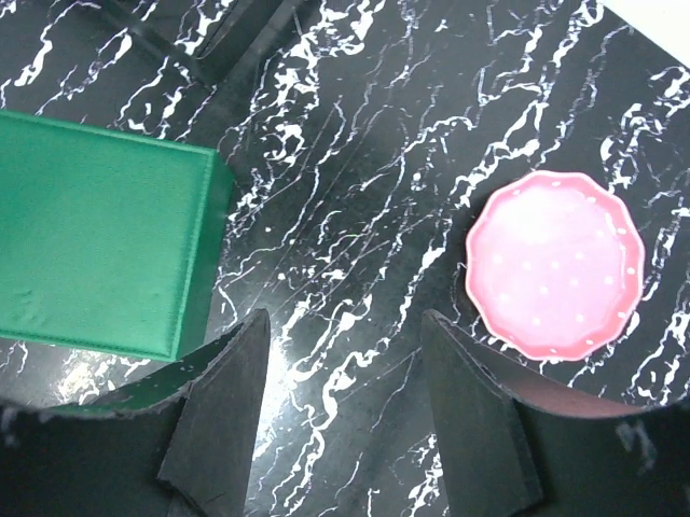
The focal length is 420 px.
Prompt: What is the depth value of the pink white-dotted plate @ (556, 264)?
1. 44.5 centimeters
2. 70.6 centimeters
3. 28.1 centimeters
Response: 1

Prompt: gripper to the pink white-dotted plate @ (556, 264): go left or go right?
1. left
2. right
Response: 2

